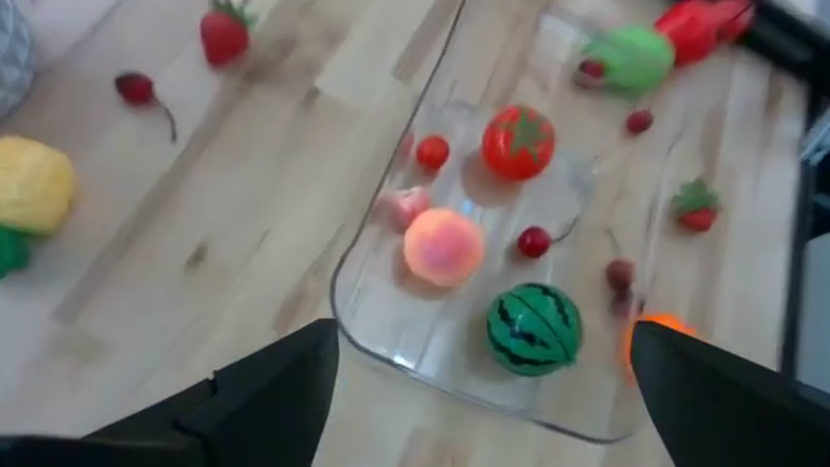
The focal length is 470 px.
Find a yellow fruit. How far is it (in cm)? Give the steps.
Position in the image: (25, 175)
Edge pixels: (24, 138), (24, 232)
Span in the image = 232 - 138 = 94 px
Actual span ~ 5.0 cm
Distance = focal length * actual span / span in the image = 470 * 5.0 / 94 = 25.0 cm
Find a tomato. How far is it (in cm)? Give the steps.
Position in the image: (519, 138)
Edge pixels: (492, 169), (544, 117)
Span in the image = sqrt((544 - 492)**2 + (169 - 117)**2) = 74 px
Actual span ~ 5.4 cm
Distance = focal length * actual span / span in the image = 470 * 5.4 / 74 = 34.3 cm
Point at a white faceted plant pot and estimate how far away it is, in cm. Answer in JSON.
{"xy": [6, 69], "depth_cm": 27.5}
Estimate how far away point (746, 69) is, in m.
0.517
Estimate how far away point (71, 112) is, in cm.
30.3
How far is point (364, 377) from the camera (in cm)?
30.5
